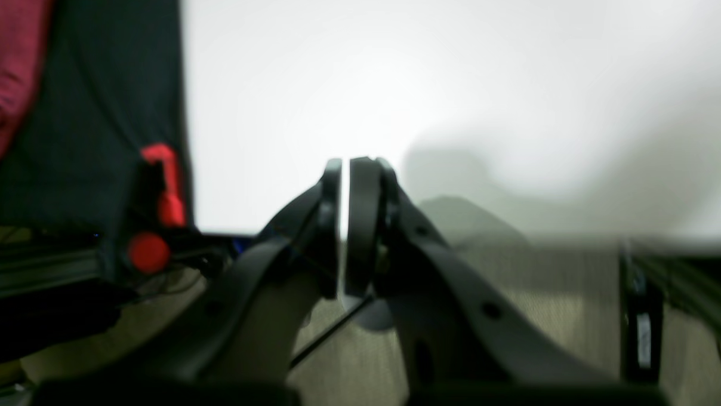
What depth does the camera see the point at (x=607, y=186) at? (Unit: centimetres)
11.6
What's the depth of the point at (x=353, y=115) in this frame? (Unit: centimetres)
16.2
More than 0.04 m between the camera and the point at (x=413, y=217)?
yes
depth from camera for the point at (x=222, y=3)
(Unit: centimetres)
19.6
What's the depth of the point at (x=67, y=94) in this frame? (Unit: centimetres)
31.3
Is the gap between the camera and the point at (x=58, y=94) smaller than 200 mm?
no
